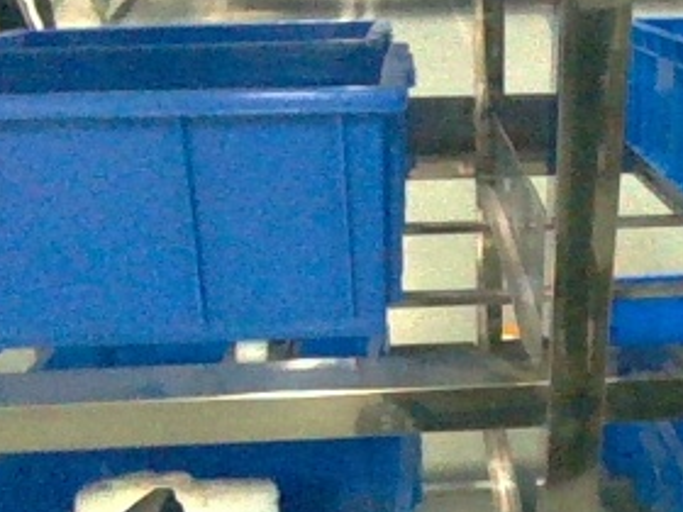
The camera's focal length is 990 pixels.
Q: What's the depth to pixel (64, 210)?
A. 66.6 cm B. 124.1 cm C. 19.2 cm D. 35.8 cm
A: A
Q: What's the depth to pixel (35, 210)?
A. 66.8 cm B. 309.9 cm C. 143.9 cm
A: A
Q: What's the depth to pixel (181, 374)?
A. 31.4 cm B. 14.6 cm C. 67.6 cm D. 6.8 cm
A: C
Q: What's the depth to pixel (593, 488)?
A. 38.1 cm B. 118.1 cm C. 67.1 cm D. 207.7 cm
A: C
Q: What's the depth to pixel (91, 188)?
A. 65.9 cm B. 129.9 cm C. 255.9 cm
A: A
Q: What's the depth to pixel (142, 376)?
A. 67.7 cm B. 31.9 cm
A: A
